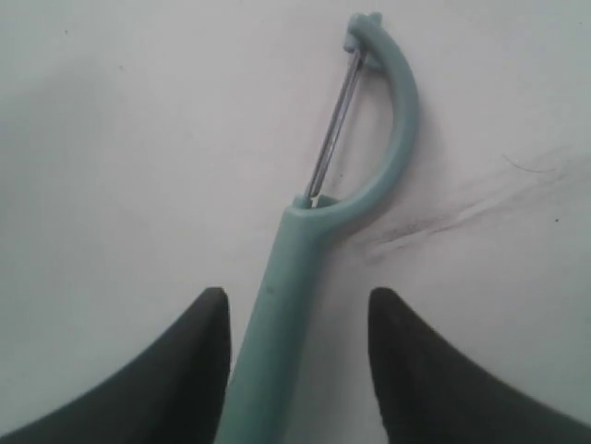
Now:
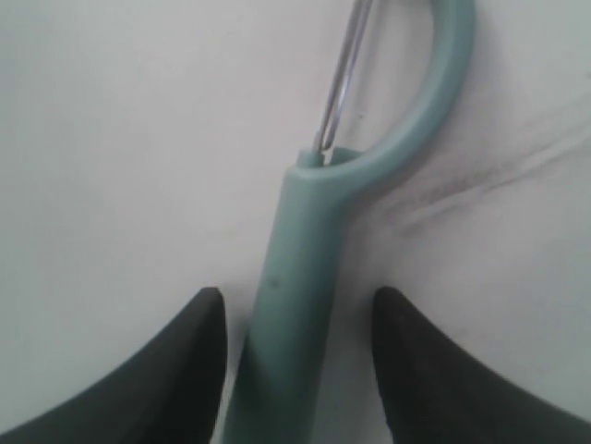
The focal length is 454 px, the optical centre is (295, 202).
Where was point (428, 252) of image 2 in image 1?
[386, 278]
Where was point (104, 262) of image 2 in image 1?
[143, 271]
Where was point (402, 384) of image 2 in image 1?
on the gripper
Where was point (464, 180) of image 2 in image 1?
[415, 225]
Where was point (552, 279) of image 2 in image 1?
[479, 304]
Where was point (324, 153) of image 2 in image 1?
[312, 198]
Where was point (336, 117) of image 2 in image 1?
[322, 173]
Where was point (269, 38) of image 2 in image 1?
[278, 115]
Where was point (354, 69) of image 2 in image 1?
[337, 141]
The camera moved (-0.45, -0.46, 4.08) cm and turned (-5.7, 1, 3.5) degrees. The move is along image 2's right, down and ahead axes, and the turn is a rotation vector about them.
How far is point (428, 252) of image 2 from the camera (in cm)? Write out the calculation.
Same point in image 1: (386, 278)
Lens distortion: small
Corrected for the turn = (386, 278) rotated by (5.7, -1, -3.5) degrees = (380, 227)
Shift in x = 380 - 428 = -48 px
Pixels from centre = 380 - 295 = 85 px
Depth = (focal length * move right - pixels from centre * move ahead) / shift = (454 * (-0.45) - 85 * 4.08) / (-48) = (-204.3 - 346.8) / (-48) = -551.1 / (-48) = 11.5 cm
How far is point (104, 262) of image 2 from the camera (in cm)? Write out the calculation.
Same point in image 1: (143, 271)
Lens distortion: small
Corrected for the turn = (143, 271) rotated by (5.7, -1, -3.5) degrees = (139, 235)
Shift in x = 139 - 104 = 35 px
Pixels from centre = 139 - 295 = -156 px
Depth = (focal length * move right - pixels from centre * move ahead) / shift = (454 * (-0.45) - (-156) * 4.08) / 35 = (-204.3 - (-636.48)) / 35 = 432.18 / 35 = 12.3 cm
